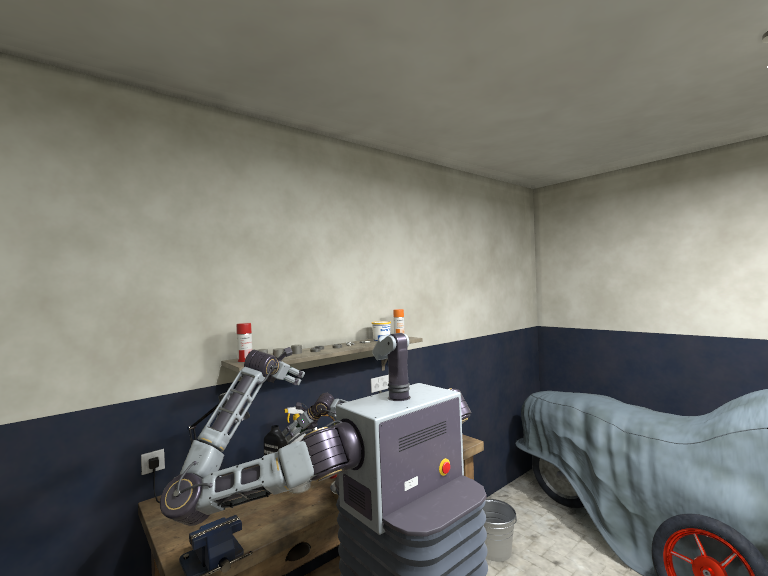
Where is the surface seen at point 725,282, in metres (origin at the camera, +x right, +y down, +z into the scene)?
(2.322, -0.037, 2.630)

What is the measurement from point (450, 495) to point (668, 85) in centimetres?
199.3

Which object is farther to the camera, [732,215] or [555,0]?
[732,215]

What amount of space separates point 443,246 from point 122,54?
2.064m

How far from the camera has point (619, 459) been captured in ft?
7.894

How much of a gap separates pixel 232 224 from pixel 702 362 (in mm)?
3218

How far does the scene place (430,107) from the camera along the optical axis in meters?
1.900

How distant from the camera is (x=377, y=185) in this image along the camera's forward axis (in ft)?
8.013

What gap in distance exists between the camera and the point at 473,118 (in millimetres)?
2045

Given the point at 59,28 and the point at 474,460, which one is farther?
the point at 474,460

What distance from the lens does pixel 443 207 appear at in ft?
9.323

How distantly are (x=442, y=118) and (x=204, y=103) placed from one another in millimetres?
1161

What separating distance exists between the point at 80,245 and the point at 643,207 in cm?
353.3

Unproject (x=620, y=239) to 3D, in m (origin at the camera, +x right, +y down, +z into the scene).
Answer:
(1.903, -0.390, 3.112)

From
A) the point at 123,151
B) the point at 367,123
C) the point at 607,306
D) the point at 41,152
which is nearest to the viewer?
the point at 41,152

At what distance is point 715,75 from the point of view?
1.692 meters

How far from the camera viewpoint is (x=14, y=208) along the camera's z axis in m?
1.370

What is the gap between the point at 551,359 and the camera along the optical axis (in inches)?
141.02

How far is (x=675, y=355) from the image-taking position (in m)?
2.857

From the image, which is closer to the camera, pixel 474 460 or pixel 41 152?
pixel 41 152

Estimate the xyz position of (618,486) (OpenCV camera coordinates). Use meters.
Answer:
(1.449, 1.227, 2.391)

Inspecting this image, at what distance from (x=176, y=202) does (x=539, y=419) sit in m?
2.786

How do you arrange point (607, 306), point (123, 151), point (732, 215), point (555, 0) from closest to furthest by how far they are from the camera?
point (555, 0)
point (123, 151)
point (732, 215)
point (607, 306)
